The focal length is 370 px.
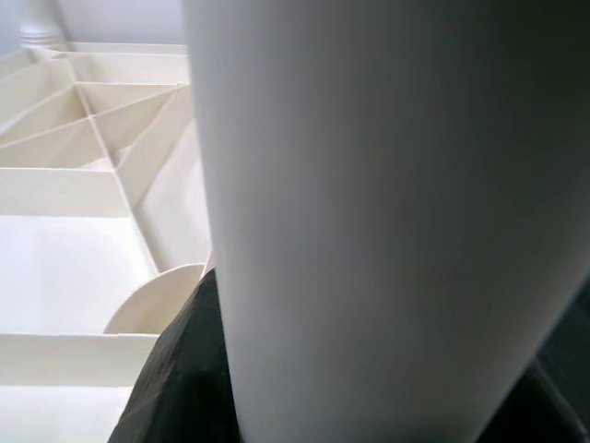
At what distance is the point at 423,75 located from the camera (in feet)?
0.126

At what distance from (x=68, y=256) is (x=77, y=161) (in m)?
0.113

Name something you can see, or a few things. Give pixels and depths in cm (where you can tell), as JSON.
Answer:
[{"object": "leg", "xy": [387, 212], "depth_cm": 4.5}, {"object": "ribbed underside", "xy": [84, 166]}]

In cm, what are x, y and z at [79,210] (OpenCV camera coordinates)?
(-14.6, -0.3, 25.1)

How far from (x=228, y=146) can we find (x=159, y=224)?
213 mm

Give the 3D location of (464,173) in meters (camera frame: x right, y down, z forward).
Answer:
(0.019, -0.005, 0.041)

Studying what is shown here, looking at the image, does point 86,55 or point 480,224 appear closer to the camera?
point 480,224

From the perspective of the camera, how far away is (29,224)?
0.770 ft

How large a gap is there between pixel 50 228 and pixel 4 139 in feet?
0.465

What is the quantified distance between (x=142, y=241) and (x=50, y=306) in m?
0.058

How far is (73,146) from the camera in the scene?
1.033 ft

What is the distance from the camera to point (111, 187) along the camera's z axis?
0.250m

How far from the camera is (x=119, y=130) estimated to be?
1.108 feet

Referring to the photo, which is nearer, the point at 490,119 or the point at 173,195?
the point at 490,119

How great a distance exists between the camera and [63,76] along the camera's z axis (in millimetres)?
463

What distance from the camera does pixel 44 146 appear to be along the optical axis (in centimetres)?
31.0

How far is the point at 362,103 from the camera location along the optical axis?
0.134 feet

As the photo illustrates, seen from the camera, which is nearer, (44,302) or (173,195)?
(44,302)
